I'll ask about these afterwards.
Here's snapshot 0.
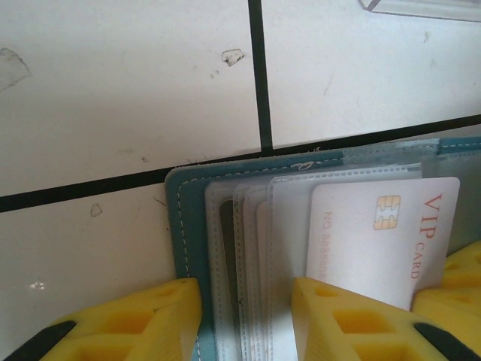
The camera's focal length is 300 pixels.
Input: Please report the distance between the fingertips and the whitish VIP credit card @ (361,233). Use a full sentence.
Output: The gap from the gripper tips to the whitish VIP credit card @ (361,233) is around 0.042 meters.
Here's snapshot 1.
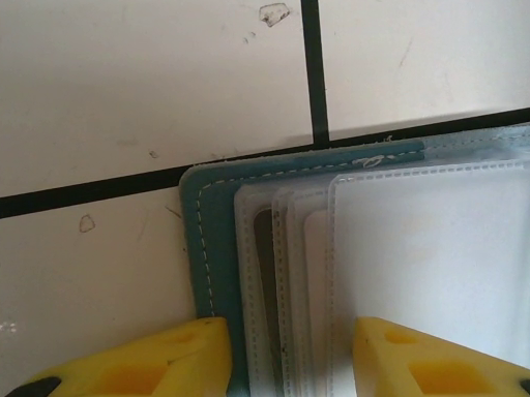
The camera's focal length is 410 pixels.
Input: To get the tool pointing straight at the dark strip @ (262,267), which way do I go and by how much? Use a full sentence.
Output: In the plane perpendicular to the gripper's axis, the tool must move to align with the dark strip @ (262,267) by 0.006 meters left and 0.018 meters up.
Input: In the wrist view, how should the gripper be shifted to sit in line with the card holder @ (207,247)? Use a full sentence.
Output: To aim the arm at the card holder @ (207,247), jog it 0.017 meters left and 0.022 meters up.
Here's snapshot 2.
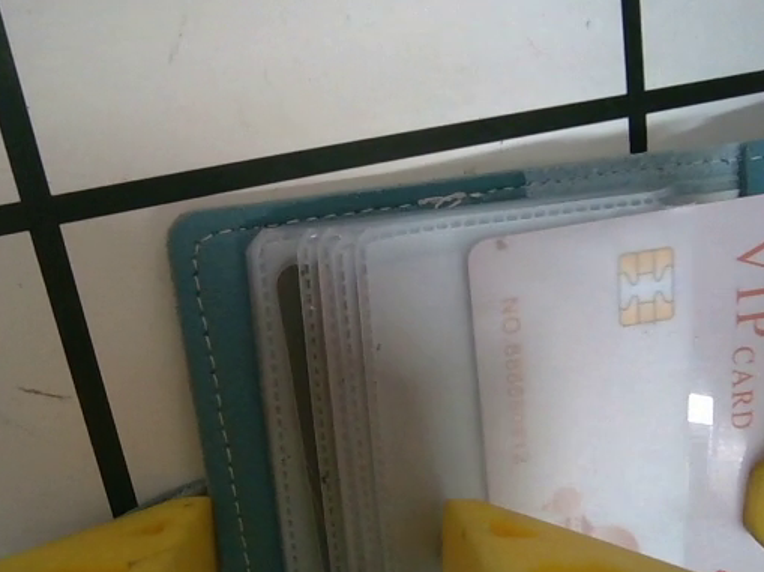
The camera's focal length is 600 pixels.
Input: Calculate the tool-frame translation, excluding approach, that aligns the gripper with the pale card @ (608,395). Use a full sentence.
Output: To line the gripper up with the pale card @ (608,395), it should move 0.046 meters right and 0.016 meters up.
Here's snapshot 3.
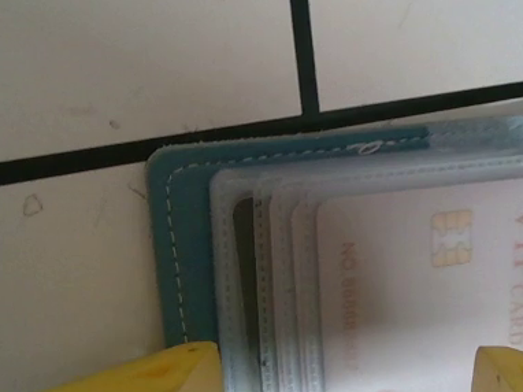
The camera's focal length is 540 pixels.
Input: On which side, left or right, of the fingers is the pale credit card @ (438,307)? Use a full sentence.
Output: Relative to the end effector, the pale credit card @ (438,307) falls on the right.
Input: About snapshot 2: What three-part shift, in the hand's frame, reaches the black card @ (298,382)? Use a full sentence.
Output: For the tool tip to get to the black card @ (298,382), move it 0.005 meters left, 0.025 meters up and 0.004 meters forward.
